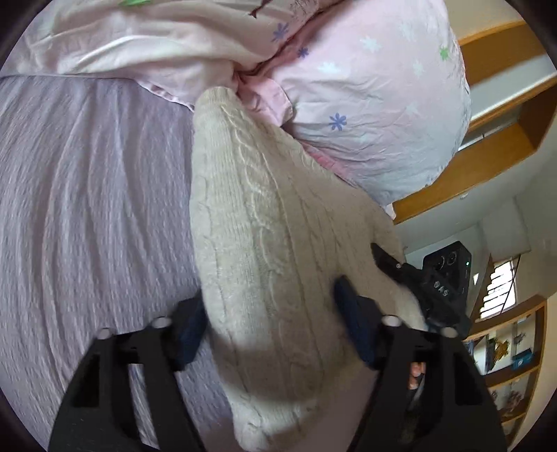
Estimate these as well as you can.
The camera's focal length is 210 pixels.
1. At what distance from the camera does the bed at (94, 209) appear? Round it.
Approximately 3 in
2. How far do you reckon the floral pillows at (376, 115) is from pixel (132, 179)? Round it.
Approximately 10 in
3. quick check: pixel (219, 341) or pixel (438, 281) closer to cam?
Pixel (219, 341)
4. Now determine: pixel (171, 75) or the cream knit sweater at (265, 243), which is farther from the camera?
Pixel (171, 75)
